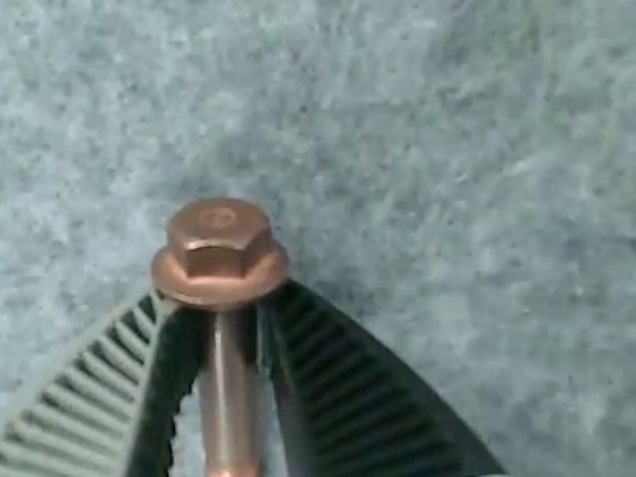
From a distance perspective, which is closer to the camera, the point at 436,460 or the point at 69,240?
the point at 436,460

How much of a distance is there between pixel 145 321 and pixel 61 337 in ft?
0.095

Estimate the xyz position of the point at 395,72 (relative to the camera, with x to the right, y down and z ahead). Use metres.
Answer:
(0.013, -0.027, 0.117)

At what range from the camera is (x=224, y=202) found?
0.361 feet

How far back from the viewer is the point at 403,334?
0.426 ft

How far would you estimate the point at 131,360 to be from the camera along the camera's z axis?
10.2 centimetres

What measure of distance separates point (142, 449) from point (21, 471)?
0.56 inches

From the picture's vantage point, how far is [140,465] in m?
0.088

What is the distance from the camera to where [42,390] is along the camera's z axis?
0.095 m

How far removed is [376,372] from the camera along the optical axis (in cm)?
10.3

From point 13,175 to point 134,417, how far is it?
0.169 ft

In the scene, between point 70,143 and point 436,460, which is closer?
point 436,460

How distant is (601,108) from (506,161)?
17mm

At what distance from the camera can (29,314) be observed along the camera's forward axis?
5.04 inches

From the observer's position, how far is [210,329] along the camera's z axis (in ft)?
0.376

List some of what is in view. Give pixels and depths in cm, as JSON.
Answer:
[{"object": "bolt", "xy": [223, 261], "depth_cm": 10.6}]

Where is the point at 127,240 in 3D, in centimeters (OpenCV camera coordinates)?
(-3.3, 0.0, 12.4)
